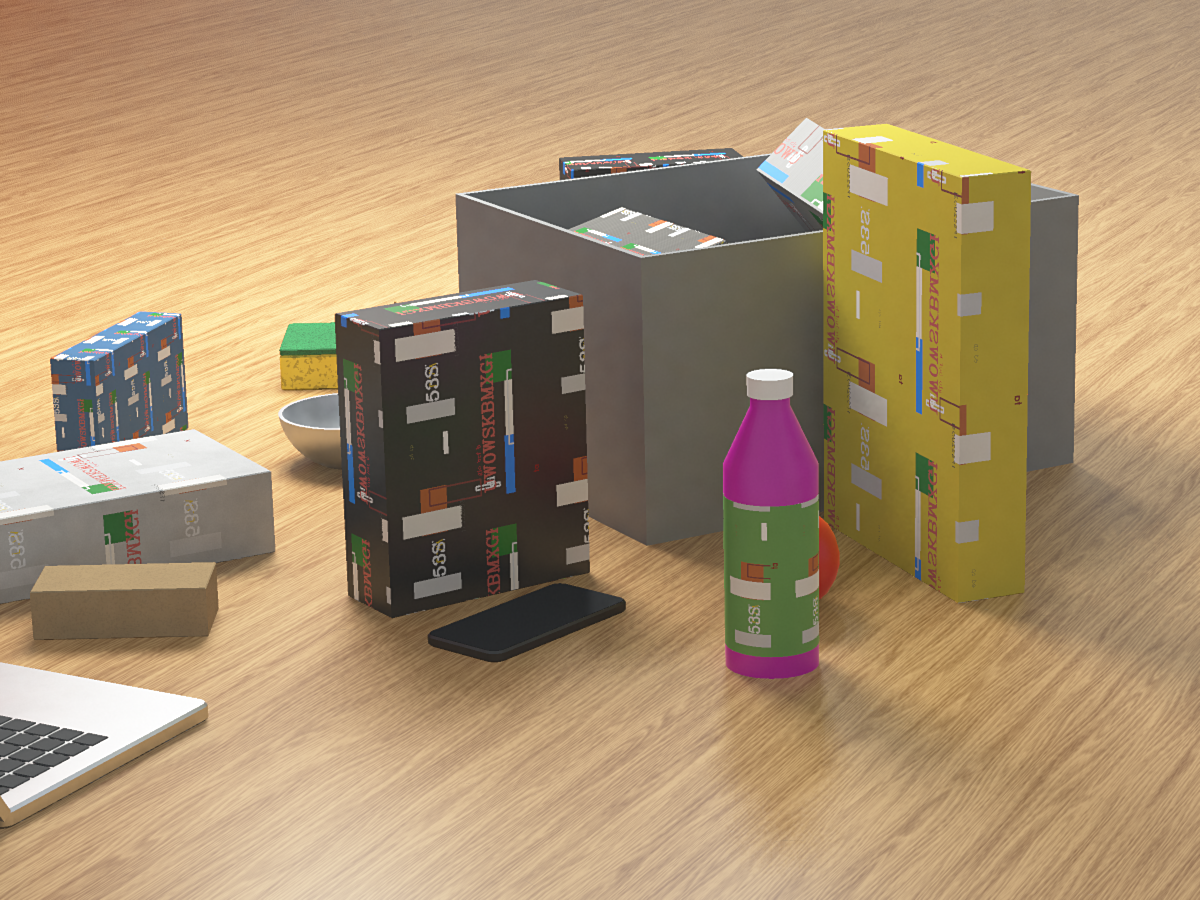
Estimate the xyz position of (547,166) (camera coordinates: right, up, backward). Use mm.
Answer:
(-65, 353, -3772)

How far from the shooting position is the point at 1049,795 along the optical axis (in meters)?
1.781

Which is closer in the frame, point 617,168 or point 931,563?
point 931,563

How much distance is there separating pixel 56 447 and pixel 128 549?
0.385 meters

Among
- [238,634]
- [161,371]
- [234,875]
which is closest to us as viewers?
[234,875]

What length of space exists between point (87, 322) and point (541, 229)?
822mm

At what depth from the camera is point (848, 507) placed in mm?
2266

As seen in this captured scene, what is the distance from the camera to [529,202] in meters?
2.487

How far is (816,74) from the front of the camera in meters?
4.433

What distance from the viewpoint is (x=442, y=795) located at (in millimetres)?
1803

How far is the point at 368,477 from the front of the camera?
83.02 inches

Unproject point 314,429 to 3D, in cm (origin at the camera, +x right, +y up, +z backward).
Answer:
(-23.0, 1.7, -244.3)

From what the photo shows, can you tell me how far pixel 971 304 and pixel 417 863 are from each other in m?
0.604

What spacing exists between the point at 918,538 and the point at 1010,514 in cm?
7.8

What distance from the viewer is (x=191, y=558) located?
2.236 m

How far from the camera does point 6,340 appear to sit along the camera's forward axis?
2946 millimetres

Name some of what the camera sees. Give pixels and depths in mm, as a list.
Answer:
- phone (526, 622): 2077 mm

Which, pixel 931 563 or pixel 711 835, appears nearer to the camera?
pixel 711 835
